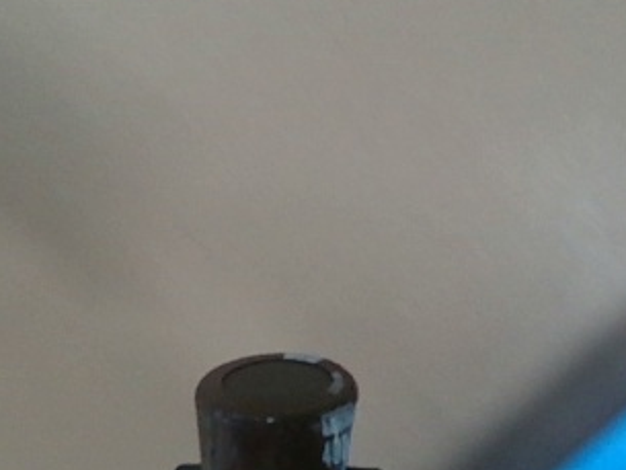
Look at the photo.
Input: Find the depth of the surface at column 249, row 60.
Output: The surface at column 249, row 60 sits about 0.276 m away.
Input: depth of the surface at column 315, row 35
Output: The surface at column 315, row 35 sits about 0.274 m away.
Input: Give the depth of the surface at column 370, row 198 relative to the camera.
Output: Somewhere near 0.288 m.
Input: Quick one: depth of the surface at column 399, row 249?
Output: The depth is 0.292 m.
